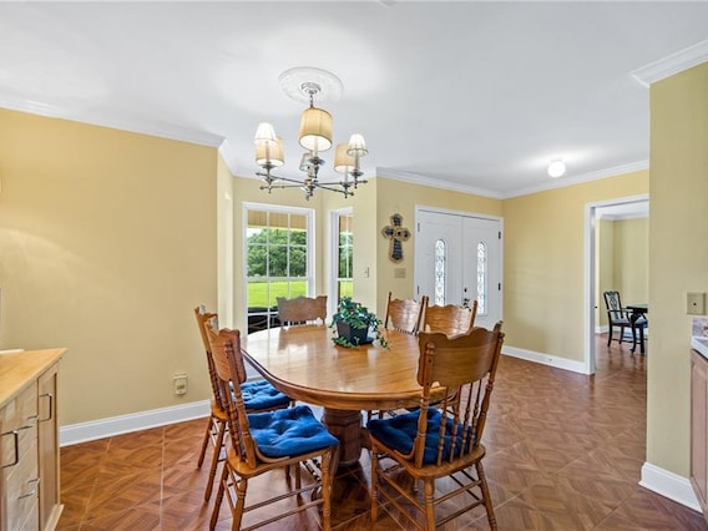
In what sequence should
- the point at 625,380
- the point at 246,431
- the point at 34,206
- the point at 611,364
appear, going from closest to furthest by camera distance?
1. the point at 246,431
2. the point at 34,206
3. the point at 625,380
4. the point at 611,364

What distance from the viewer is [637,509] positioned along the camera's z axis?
1.80m

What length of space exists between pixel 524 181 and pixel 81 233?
16.0ft

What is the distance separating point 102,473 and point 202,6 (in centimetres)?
277

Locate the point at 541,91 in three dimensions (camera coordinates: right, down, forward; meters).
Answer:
(1.27, -1.18, 2.24)

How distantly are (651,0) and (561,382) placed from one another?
367cm

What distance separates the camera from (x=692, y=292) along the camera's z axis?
1.82 m

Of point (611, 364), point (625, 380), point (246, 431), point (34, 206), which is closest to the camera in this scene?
point (246, 431)

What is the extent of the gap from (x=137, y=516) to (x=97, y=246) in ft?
6.27

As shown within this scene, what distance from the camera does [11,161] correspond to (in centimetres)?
249

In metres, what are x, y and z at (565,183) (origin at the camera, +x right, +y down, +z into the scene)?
(2.81, -1.09, 4.39)

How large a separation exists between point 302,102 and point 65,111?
1.78 meters

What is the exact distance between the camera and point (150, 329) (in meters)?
2.91

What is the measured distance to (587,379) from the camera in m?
3.95

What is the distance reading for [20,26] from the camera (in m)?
1.76

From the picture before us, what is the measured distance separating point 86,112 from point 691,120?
4.02m

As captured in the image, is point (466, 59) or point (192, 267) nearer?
point (466, 59)

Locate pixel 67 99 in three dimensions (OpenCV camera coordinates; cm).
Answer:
(-200, -117, 247)

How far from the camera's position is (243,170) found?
162 inches

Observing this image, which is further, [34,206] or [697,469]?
[34,206]

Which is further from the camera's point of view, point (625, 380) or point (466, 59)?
point (625, 380)

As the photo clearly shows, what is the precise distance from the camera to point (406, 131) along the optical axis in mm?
2982

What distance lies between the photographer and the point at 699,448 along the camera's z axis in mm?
1636
